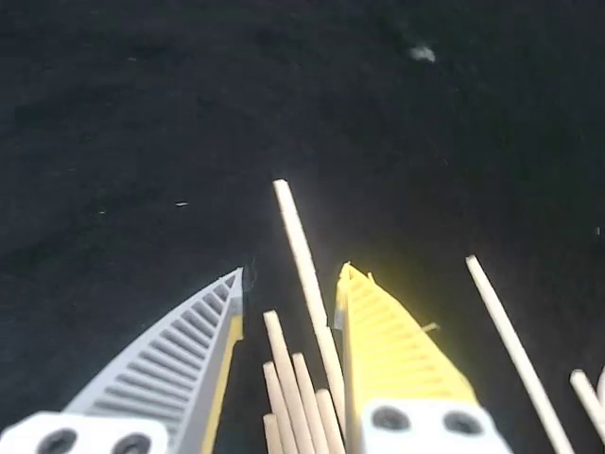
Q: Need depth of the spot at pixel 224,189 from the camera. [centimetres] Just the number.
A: 15.2
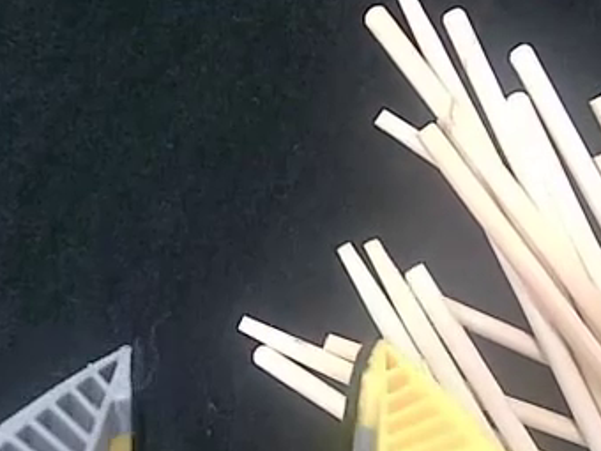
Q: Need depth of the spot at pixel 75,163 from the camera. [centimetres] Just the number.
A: 19.8
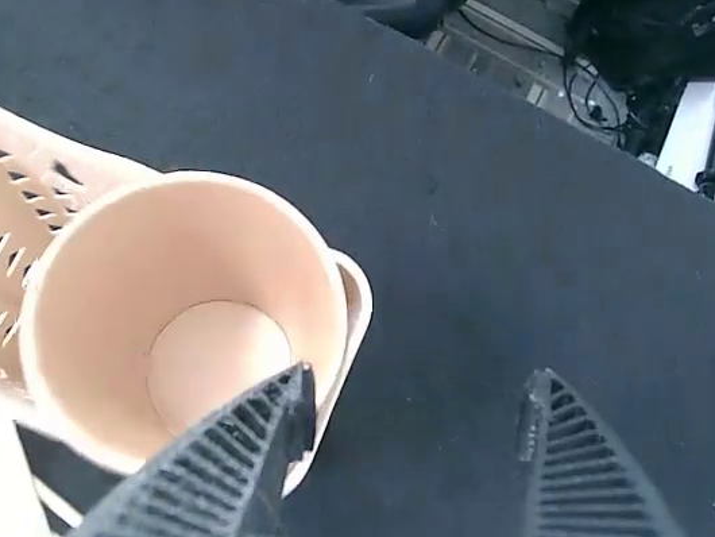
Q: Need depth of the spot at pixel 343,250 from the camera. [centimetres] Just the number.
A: 34.0
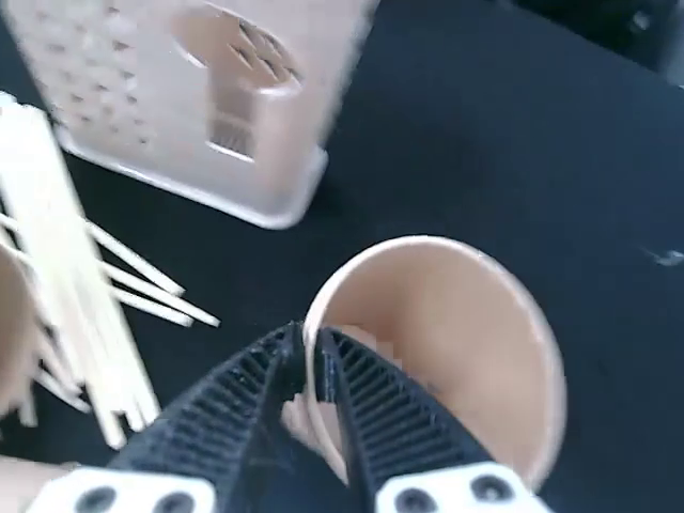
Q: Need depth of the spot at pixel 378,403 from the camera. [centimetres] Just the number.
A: 9.8
